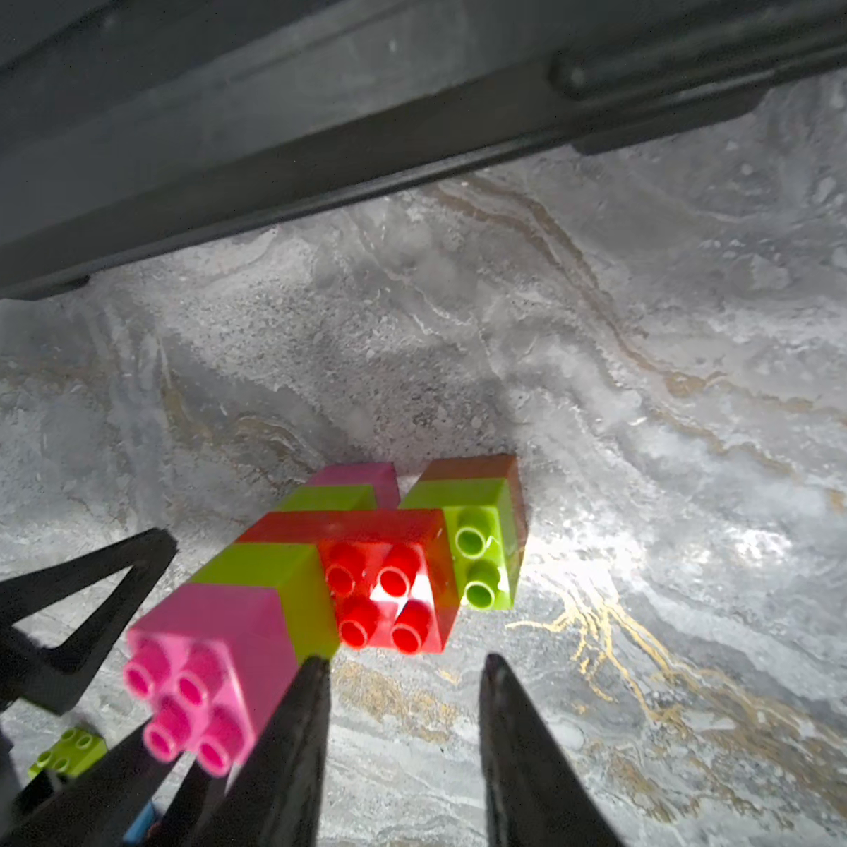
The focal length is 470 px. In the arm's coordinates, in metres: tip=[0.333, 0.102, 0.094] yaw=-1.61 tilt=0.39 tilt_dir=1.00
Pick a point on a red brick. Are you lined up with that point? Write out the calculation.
Red brick: pixel (385, 586)
Spot straight below the gripper: (455, 579)
Offset right in the picture ≈ -0.016 m
Offset up in the picture ≈ 0.000 m
Picture right, in the arm's axes = (cos(yaw), sin(yaw)) = (cos(-1.61), sin(-1.61)) = (-0.039, -0.999)
Picture up, in the arm's axes = (-sin(yaw), cos(yaw)) = (0.999, -0.039)
Move = offset right × picture right + offset up × picture up = -0.016 × (-0.039, -0.999) + 0.000 × (0.999, -0.039) = (0.001, 0.016) m
Goal = tip + move = (0.333, 0.102) + (0.001, 0.016) = (0.334, 0.118) m
Length of the move = √(0.001² + 0.016²) = 0.016 m
Lined up (within 0.02 m)? 0.016 < 0.02, so yes
